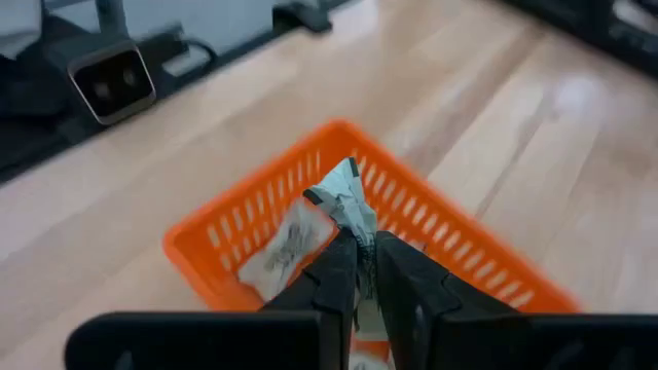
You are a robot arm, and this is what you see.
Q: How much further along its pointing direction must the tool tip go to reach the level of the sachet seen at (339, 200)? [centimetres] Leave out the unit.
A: 0.7
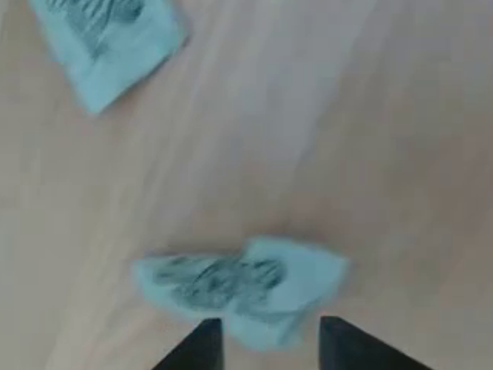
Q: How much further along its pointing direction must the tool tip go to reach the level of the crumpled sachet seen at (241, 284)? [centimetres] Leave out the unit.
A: 3.4
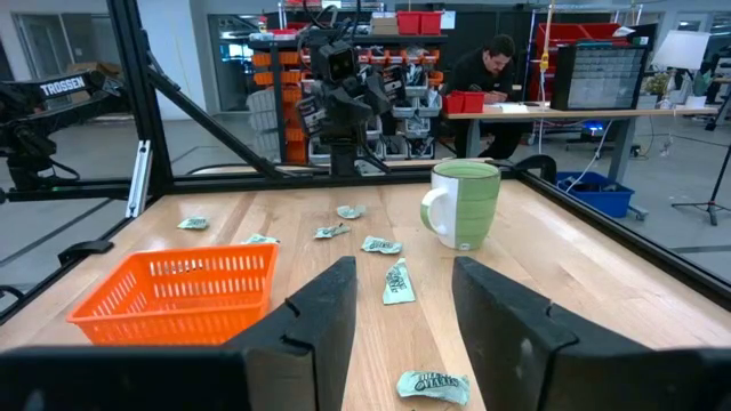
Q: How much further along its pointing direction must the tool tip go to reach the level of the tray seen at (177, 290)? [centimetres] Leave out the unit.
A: 23.8
